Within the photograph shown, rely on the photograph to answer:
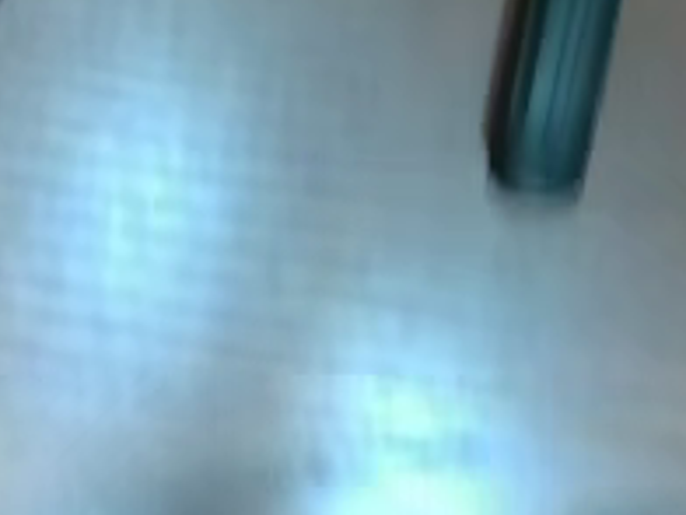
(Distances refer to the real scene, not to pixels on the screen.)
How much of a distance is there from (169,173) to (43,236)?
0.084ft

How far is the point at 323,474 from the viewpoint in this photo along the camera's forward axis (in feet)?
0.76

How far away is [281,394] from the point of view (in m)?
0.22

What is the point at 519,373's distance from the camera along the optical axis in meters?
0.22

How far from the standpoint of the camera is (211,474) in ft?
0.76

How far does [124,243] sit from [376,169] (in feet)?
0.15

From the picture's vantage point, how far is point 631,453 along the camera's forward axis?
0.767ft

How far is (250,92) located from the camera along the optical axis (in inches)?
7.64

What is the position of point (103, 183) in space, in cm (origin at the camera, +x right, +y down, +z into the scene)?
(-4.2, -1.3, 20.1)

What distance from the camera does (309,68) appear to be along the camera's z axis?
19.3cm

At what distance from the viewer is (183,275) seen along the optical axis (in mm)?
210

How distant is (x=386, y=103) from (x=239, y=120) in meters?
0.03

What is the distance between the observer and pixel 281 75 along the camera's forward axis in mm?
193

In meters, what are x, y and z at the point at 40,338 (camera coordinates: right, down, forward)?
(-0.055, 0.014, 0.214)

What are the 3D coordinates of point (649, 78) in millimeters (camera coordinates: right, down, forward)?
(54, -32, 197)

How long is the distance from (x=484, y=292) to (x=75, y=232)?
0.07 meters
